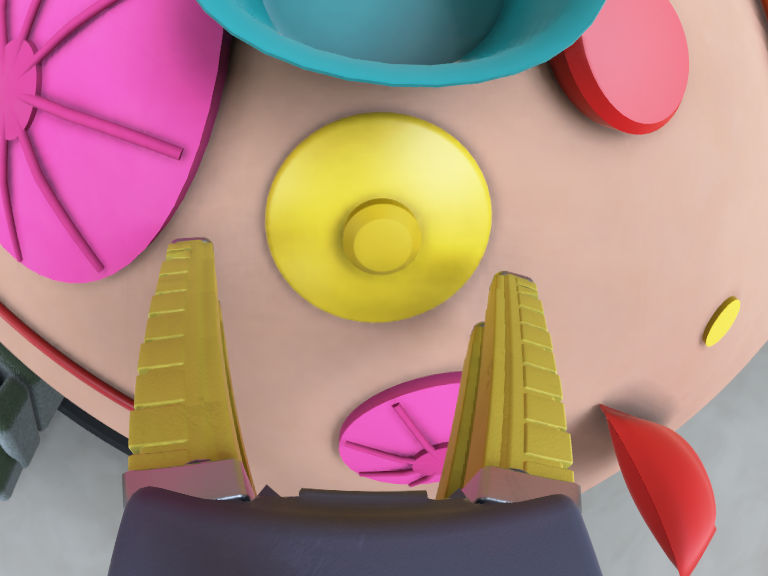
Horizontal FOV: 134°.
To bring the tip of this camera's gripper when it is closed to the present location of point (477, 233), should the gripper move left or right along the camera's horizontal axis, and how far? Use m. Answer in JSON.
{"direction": "right", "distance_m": 0.061}

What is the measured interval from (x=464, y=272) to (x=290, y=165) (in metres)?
0.102

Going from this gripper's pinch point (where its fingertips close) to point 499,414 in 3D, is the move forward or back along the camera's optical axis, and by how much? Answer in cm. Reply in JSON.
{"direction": "back", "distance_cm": 7.2}

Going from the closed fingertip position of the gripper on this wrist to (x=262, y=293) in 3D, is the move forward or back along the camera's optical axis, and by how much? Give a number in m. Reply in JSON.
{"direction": "forward", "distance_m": 0.031}

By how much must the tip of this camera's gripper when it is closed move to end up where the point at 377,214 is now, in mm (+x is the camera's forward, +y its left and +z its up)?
(-9, -11, 34)

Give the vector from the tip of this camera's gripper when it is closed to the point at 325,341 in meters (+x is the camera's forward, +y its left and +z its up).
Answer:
(0.054, 0.022, -0.031)

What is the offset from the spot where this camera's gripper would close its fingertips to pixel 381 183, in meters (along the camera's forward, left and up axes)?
(-0.005, -0.013, 0.049)

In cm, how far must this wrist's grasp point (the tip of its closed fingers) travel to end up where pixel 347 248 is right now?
2.1

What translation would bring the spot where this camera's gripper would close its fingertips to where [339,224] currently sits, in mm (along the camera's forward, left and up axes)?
(4, 7, 32)

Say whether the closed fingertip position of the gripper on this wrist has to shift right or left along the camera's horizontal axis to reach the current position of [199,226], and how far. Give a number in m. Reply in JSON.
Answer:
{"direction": "left", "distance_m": 0.083}

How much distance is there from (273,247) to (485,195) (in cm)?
10.6

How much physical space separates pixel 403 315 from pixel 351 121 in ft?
0.348

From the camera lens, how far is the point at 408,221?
0.462ft

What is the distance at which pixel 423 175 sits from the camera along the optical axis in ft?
0.460

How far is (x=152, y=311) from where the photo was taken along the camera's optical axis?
0.079 m

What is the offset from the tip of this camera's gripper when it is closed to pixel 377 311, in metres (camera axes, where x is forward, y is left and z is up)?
(0.034, -0.011, -0.010)

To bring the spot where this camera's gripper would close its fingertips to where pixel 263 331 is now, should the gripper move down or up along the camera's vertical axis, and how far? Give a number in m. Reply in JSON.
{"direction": "down", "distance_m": 0.024}

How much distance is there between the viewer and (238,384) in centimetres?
21.9

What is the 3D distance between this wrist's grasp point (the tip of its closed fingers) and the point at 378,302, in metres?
0.033

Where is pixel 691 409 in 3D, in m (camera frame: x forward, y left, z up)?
(0.378, -0.559, -0.221)
